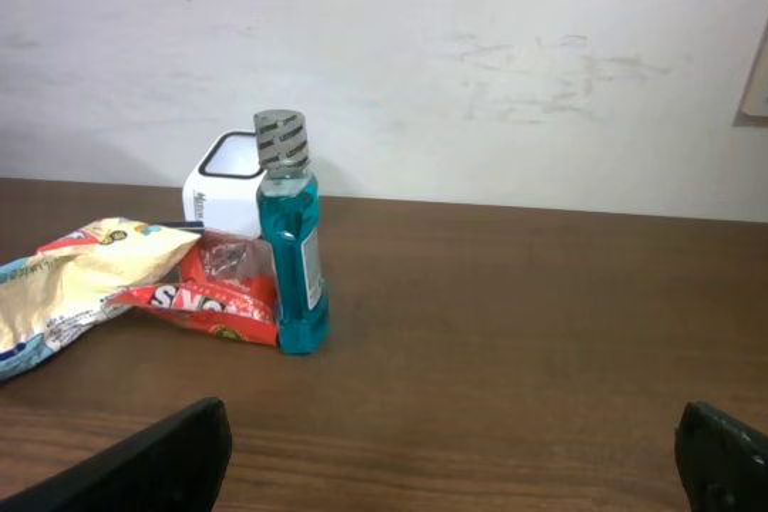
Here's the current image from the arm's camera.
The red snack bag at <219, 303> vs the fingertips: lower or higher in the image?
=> higher
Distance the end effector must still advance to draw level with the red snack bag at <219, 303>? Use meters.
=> 0.228 meters
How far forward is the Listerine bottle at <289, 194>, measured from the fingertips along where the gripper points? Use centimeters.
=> 21.3 centimeters
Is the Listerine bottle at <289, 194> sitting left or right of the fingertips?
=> left
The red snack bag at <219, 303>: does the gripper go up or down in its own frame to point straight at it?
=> down
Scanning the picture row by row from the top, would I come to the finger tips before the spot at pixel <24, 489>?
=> yep
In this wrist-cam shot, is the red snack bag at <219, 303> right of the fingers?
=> nope
